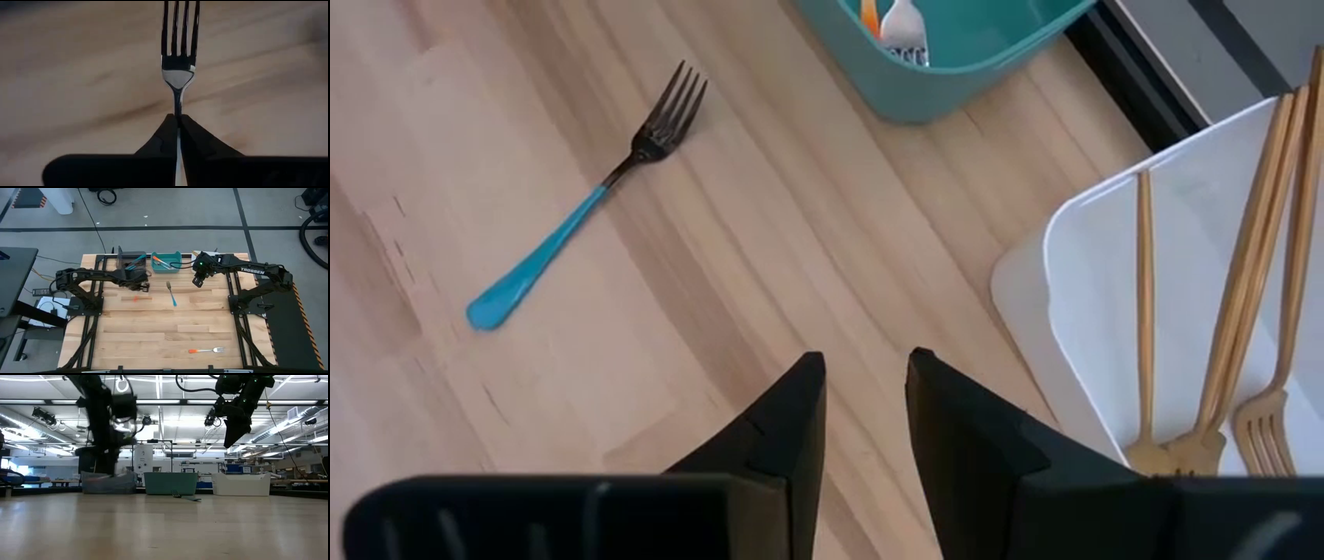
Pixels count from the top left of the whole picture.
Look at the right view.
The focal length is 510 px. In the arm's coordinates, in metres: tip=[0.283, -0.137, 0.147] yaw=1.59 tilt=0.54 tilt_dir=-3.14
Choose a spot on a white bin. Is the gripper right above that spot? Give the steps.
White bin: pixel (1169, 296)
Where the gripper would land: (840, 369)
Error right in the picture ≈ 0.177 m
Error up in the picture ≈ 0.040 m
Picture right, in the arm's axes = (cos(yaw), sin(yaw)) = (cos(1.59), sin(1.59)) = (-0.019, 1.000)
Picture up, in the arm's axes = (-sin(yaw), cos(yaw)) = (-1.000, -0.019)
Move = error right * picture right + error up * picture up = 0.177 * (-0.019, 1.000) + 0.040 * (-1.000, -0.019) = (-0.043, 0.176) m
Goal = tip + move = (0.283, -0.137) + (-0.043, 0.176) = (0.240, 0.039) m
Length of the move = sqrt((-0.043)^2 + 0.176^2) = 0.181 m
Lined up (within 0.02 m)? 0.181 >= 0.02, so no
